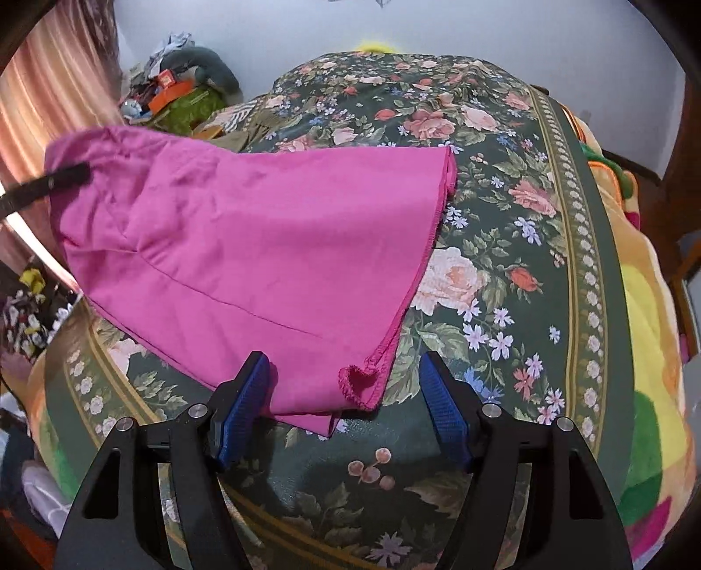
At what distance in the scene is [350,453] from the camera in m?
0.092

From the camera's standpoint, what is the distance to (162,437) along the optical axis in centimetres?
6.1

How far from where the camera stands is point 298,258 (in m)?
0.150

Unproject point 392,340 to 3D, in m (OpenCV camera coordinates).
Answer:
(0.023, 0.023, 0.124)

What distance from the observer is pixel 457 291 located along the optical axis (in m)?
0.143

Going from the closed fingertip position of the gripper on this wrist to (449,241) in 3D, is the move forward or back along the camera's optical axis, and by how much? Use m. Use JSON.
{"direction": "forward", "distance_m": 0.040}

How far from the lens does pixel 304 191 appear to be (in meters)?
0.183

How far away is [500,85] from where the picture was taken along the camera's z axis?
32.4cm

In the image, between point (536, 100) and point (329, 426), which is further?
point (536, 100)

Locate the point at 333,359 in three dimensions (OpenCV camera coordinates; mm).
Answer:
(-4, 29, 114)

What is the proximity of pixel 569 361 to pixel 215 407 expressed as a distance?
6.95 inches

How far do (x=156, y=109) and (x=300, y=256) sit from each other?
1.681m

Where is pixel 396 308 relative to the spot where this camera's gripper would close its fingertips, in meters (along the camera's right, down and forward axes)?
(0.026, -0.027, 0.006)

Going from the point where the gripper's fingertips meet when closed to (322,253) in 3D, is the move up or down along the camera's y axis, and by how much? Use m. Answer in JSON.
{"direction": "up", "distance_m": 0.058}

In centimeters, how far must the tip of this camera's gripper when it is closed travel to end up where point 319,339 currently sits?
2.0

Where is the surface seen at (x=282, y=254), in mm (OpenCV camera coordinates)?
(-34, -21, 151)

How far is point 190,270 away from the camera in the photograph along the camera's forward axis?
0.147 m

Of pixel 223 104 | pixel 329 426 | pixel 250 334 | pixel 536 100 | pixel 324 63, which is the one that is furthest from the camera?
pixel 223 104

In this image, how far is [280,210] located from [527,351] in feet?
0.562

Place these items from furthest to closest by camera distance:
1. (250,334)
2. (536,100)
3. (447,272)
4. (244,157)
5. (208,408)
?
(536,100)
(244,157)
(447,272)
(250,334)
(208,408)

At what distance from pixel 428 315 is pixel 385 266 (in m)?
0.036

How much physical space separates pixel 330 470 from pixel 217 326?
87 millimetres

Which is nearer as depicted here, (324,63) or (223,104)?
(324,63)

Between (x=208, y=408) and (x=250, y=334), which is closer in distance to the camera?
(x=208, y=408)

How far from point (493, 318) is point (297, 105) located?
2.175ft

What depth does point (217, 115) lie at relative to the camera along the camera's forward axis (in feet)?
2.944

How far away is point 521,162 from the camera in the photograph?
8.68 inches
